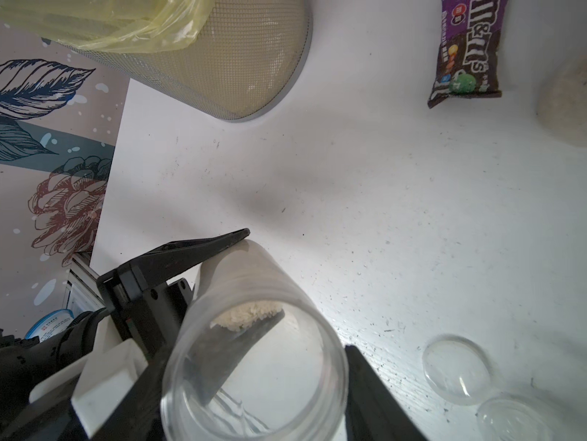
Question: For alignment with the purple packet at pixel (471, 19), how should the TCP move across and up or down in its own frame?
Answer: You'd move 208 mm to the right and 142 mm up.

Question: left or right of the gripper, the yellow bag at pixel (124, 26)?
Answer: Should be left.

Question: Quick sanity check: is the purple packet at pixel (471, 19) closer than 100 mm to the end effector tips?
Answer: No.

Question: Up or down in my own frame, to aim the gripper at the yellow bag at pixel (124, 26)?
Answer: In the gripper's frame, the vertical direction toward the yellow bag at pixel (124, 26) is up.

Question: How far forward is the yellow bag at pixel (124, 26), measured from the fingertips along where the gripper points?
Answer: 152 mm in the pointing direction.

